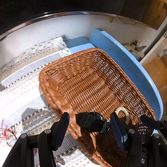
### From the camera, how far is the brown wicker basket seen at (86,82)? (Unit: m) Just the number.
0.249

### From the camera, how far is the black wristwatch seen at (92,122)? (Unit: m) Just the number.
0.142

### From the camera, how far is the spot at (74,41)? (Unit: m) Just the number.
0.346

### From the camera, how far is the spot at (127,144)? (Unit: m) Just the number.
0.055

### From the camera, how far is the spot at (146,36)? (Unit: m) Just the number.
0.691

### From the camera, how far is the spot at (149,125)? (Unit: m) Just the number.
0.140

